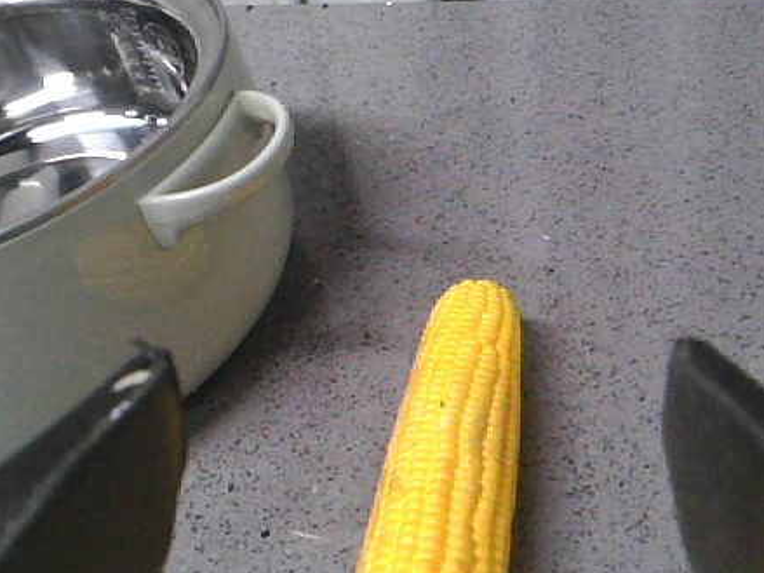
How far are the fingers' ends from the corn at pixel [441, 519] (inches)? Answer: 7.2
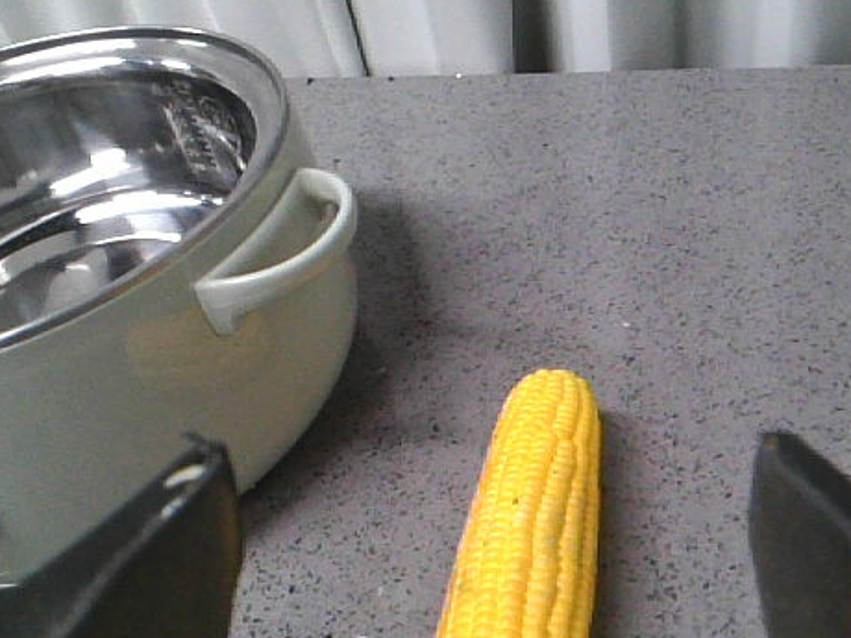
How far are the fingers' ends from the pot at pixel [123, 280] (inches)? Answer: 8.4
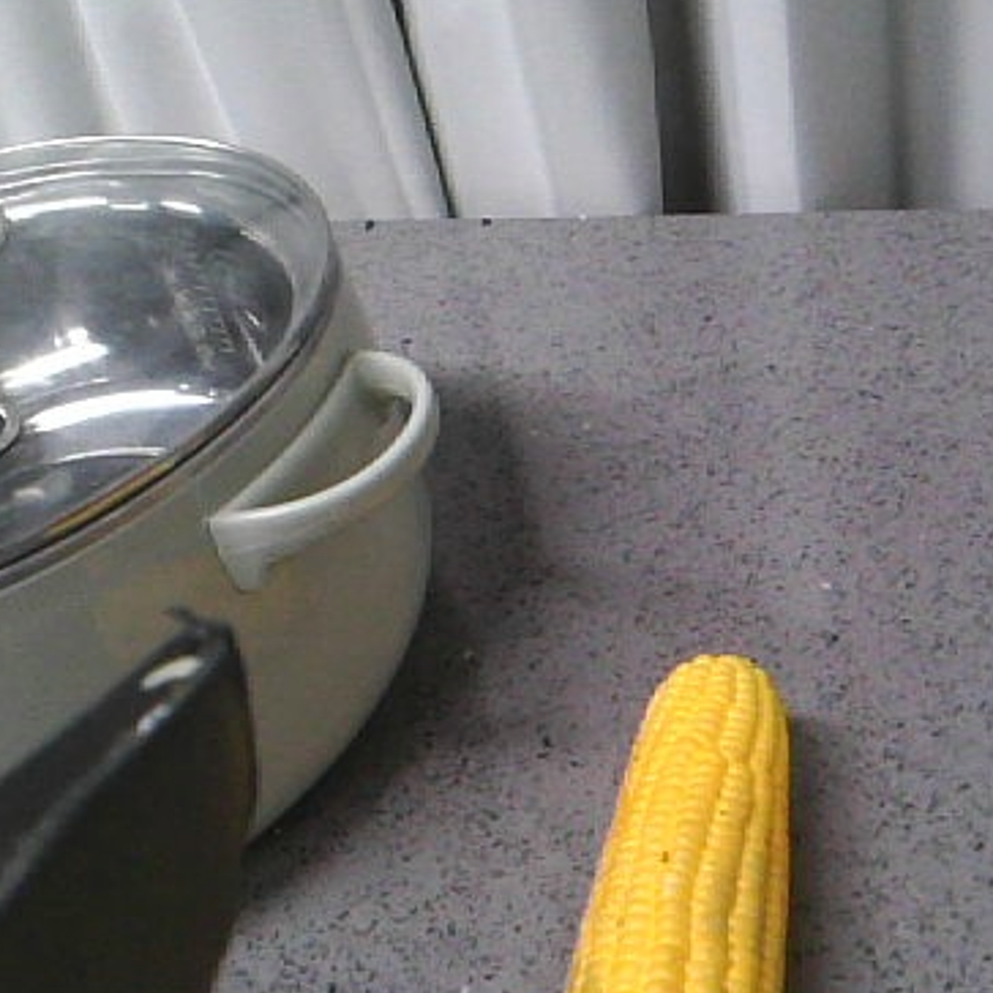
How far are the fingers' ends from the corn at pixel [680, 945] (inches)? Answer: 8.1
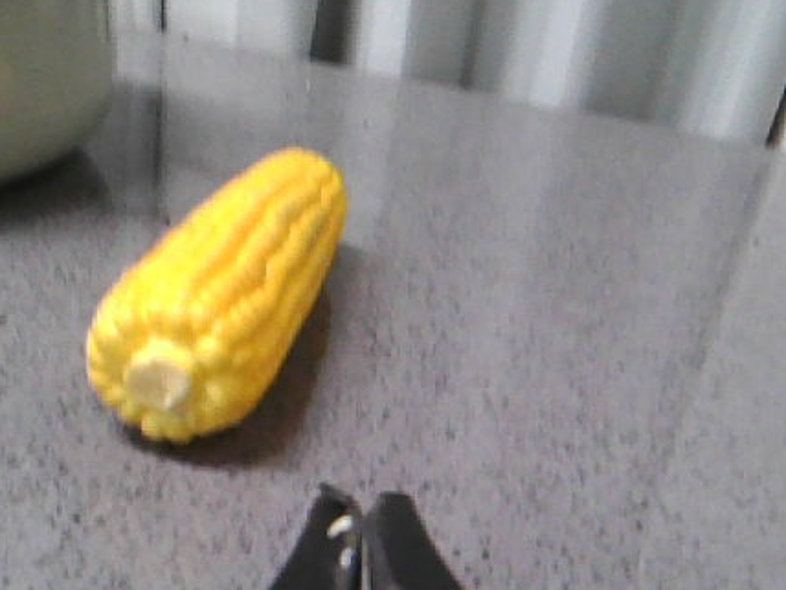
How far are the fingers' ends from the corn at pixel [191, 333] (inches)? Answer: 4.7
